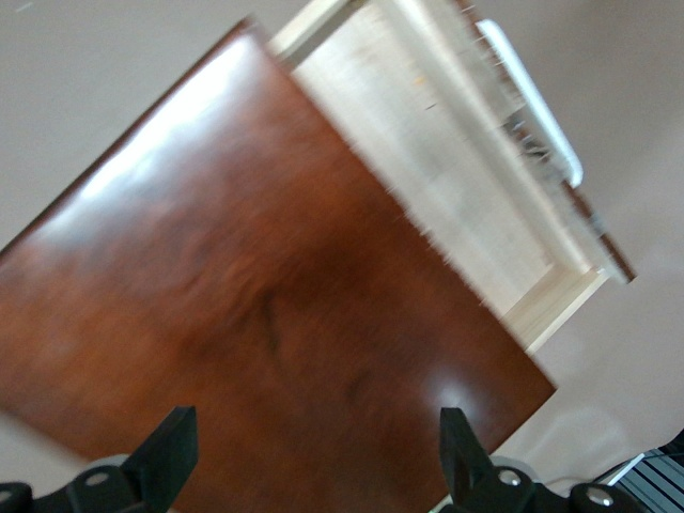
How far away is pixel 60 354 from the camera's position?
0.234 metres

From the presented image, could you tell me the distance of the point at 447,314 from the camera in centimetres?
28.7

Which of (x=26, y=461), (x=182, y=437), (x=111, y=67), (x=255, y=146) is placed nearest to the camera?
(x=182, y=437)

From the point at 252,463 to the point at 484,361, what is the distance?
180mm

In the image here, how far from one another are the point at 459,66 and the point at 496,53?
0.097 feet

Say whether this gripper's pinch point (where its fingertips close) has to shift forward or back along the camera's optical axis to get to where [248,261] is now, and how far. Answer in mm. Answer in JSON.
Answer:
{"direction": "forward", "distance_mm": 82}

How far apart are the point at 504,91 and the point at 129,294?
276 mm

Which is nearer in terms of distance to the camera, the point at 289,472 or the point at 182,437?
the point at 182,437

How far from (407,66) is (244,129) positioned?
0.163 meters

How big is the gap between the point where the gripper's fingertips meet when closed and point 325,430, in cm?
13.6

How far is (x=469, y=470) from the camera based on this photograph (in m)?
0.112

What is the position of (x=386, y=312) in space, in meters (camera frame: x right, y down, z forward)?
(0.027, 0.034, 0.276)

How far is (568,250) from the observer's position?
1.204 feet

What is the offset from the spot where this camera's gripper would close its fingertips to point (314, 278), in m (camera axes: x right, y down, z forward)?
(-0.009, -0.051, 0.094)

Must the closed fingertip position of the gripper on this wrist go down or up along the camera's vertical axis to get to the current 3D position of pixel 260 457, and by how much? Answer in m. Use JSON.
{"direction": "down", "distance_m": 0.073}

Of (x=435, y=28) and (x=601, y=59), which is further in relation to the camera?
(x=601, y=59)

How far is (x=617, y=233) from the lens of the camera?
22.03 inches

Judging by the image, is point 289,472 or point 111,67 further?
point 111,67

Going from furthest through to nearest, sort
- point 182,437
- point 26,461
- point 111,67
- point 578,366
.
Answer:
point 578,366 > point 26,461 > point 111,67 > point 182,437

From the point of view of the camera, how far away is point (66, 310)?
0.752ft

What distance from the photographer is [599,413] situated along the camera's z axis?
0.637m

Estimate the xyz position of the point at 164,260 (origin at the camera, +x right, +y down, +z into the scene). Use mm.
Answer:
(-103, -1, 235)

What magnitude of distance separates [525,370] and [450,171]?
0.172 meters

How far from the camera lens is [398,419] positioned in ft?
0.986

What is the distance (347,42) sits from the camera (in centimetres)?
30.9

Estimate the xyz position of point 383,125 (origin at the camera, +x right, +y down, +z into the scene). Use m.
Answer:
(0.030, -0.109, 0.333)

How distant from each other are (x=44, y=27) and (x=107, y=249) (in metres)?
0.276
